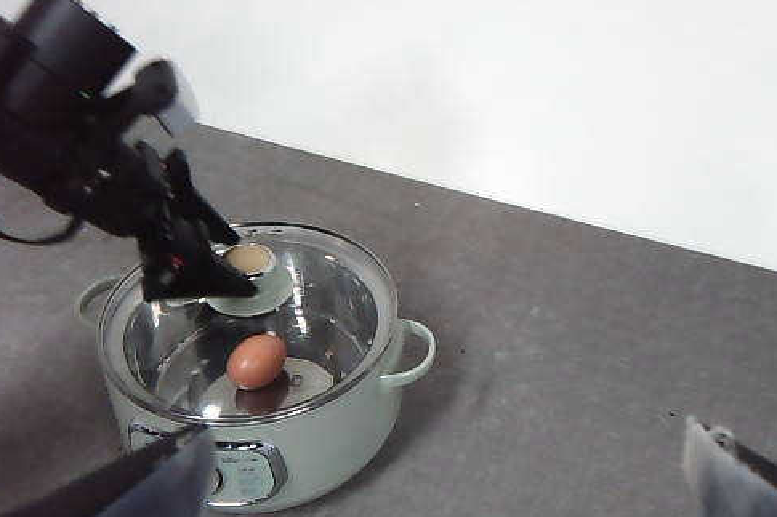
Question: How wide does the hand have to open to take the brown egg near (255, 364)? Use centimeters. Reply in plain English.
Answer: Edge to edge, the brown egg near (255, 364) spans 5.4 centimeters.

